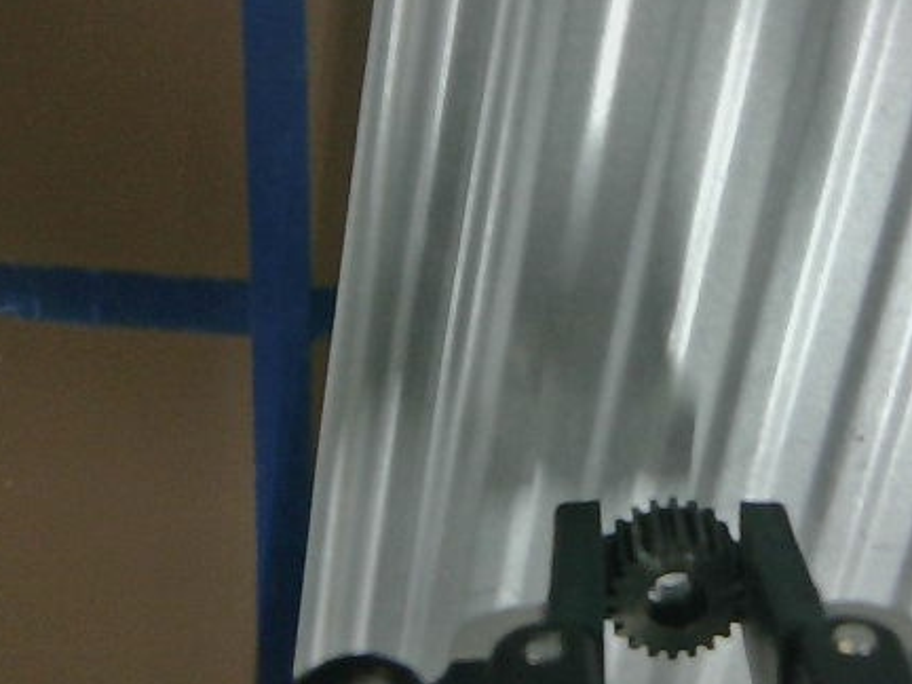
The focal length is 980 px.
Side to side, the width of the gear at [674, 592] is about 18 millimetres.
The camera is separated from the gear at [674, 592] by 133 millimetres.
